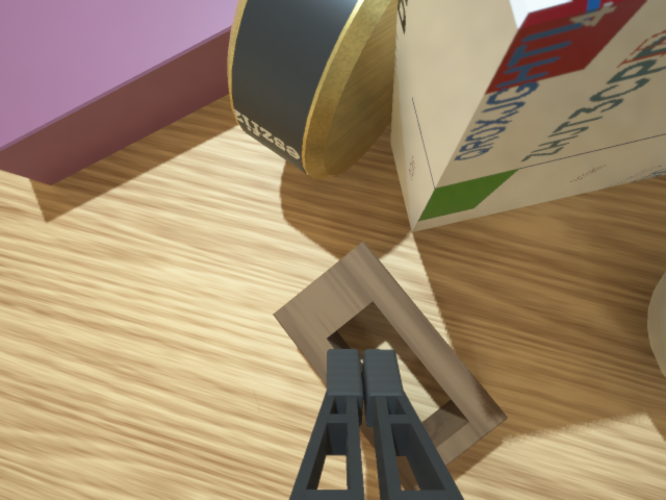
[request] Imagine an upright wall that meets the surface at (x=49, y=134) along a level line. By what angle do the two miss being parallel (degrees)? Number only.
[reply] 0
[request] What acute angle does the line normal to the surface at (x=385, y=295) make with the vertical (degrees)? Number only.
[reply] 0
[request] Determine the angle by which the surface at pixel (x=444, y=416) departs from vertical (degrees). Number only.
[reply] 0
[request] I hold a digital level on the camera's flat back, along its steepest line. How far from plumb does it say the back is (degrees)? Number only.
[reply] 82
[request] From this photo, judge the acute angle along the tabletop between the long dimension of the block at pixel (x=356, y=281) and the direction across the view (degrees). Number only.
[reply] 51
